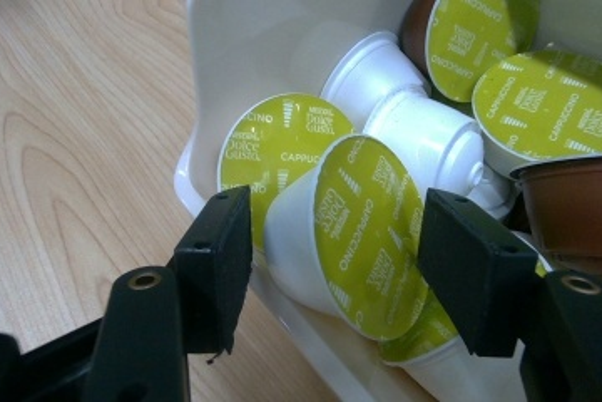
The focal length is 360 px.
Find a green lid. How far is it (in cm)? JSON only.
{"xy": [368, 205], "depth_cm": 8.5}
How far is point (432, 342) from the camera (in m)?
0.087
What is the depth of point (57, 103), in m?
0.205
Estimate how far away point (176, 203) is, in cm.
17.8
